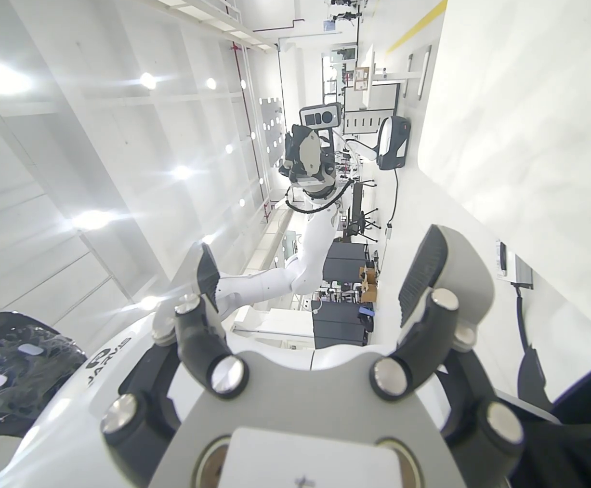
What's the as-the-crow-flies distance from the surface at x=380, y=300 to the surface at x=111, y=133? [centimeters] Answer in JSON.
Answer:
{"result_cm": 576.5}
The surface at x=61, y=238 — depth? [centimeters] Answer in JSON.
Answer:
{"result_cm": 344.6}
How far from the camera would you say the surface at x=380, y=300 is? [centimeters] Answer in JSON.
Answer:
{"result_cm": 440.5}
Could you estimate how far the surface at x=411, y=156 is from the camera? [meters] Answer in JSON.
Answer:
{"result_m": 2.443}
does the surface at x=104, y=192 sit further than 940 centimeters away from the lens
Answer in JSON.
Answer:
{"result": false}
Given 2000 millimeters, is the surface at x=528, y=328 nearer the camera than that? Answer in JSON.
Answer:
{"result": true}
